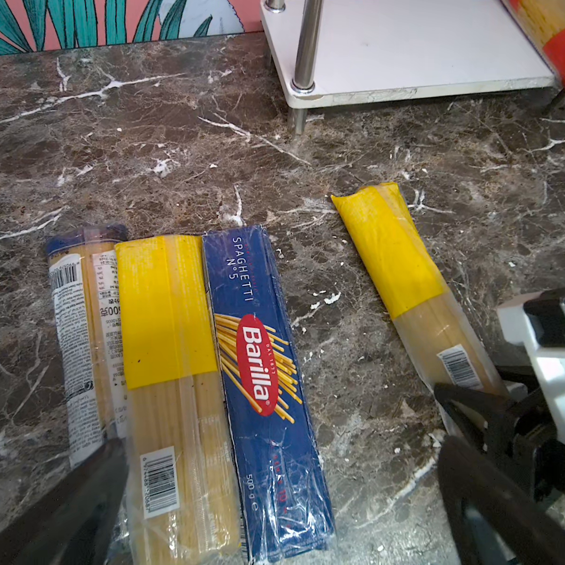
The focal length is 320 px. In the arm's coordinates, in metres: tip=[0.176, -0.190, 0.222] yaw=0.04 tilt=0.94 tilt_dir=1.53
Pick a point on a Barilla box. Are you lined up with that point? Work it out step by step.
Barilla box: at (286, 509)
Going straight down, the gripper lands at: (250, 450)
Error right in the image ≈ 0.029 m
Error up in the image ≈ -0.037 m
Image right, in the arm's axes = (cos(yaw), sin(yaw)) = (cos(0.04), sin(0.04)) = (0.999, 0.040)
Image up, in the arm's axes = (-sin(yaw), cos(yaw)) = (-0.040, 0.999)
Move = error right · image right + error up · image up = 0.029 · (0.999, 0.040) + (-0.037) · (-0.040, 0.999) = (0.030, -0.036) m
Goal = tip + move = (0.176, -0.190) + (0.030, -0.036) = (0.206, -0.226) m
Distance to move = √(0.030² + (-0.036)²) = 0.047 m
Lined up (within 0.02 m)? 0.047 ≥ 0.02, so no
